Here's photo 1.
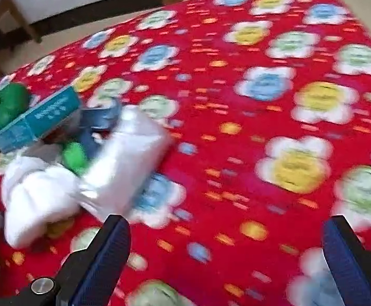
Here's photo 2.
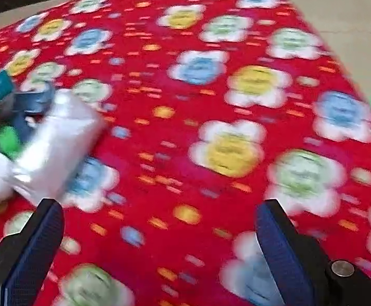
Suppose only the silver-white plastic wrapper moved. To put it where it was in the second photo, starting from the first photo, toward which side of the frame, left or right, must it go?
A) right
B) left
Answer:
B) left
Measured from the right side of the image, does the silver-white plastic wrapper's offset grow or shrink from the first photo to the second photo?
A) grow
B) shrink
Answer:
A) grow
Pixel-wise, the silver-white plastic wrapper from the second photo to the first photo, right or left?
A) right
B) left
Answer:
A) right
